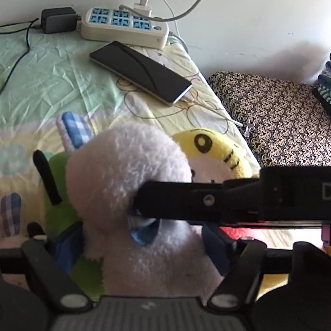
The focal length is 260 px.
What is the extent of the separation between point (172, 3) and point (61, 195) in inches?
20.96

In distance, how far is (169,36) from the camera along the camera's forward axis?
48.8cm

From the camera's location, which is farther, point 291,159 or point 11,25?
point 291,159

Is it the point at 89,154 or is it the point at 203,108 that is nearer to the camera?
the point at 89,154

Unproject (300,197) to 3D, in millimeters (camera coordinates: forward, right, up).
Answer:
(76, 44, -11)

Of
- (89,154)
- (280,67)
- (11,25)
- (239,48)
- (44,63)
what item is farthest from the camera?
(280,67)

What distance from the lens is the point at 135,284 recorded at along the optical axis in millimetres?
117

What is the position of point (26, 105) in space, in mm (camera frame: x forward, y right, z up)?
(297, -181, 79)

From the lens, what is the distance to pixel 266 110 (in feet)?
2.224

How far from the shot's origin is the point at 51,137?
28.1 centimetres

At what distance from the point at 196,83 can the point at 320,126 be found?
1.863ft

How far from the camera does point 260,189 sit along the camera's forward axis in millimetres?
84

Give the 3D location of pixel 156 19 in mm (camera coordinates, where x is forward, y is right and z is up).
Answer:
(452, -14, 287)

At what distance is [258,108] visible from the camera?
26.24 inches

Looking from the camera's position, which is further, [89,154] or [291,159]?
[291,159]

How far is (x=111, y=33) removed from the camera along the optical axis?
0.412 metres

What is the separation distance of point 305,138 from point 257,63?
0.312m

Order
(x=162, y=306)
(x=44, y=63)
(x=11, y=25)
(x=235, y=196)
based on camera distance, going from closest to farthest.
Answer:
1. (x=162, y=306)
2. (x=235, y=196)
3. (x=44, y=63)
4. (x=11, y=25)

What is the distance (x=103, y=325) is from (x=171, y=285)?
2.90 inches

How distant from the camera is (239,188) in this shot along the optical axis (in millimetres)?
101

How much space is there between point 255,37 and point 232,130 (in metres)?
0.503

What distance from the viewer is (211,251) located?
123 millimetres

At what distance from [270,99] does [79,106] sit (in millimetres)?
596
